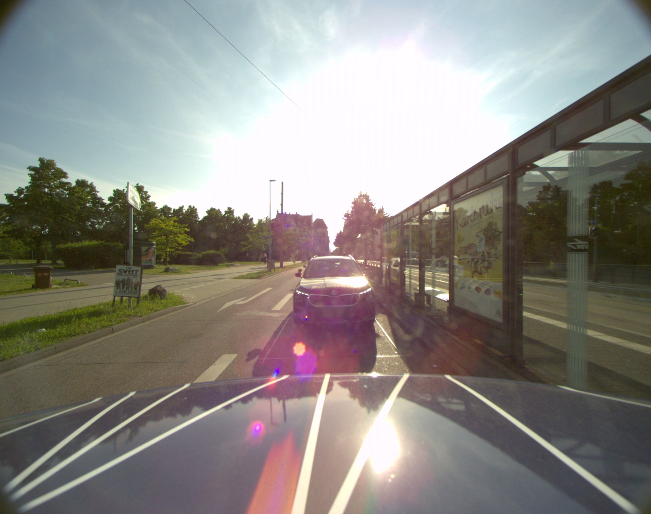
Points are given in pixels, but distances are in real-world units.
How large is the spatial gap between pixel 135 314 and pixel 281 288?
6270 millimetres

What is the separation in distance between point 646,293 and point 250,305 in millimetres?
14656

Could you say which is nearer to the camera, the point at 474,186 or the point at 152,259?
the point at 474,186

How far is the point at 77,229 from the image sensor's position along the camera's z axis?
32.8 metres

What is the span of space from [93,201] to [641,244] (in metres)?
67.0

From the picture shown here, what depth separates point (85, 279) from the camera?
14.6 m

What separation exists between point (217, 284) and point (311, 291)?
1033cm

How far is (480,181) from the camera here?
318 cm

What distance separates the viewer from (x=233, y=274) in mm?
19685

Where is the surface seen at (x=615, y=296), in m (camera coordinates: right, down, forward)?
(11.26, 1.54, 8.88)

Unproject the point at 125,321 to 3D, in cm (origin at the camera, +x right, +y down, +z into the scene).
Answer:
(-501, 161, 591)

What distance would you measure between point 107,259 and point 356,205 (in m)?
26.0

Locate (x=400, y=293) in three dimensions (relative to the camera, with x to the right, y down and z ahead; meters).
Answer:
(2.20, 1.07, 6.80)

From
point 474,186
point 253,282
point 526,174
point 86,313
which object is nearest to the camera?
point 526,174

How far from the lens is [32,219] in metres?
28.1

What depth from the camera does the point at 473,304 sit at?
10.8ft

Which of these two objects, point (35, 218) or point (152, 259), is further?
point (35, 218)

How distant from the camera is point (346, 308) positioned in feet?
14.2

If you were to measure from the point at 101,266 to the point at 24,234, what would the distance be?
2308 cm

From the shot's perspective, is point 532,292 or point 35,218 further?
point 35,218

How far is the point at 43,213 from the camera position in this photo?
95.0ft

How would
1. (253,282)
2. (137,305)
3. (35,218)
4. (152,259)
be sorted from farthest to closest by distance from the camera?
(35,218)
(152,259)
(253,282)
(137,305)

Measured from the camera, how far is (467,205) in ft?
11.3
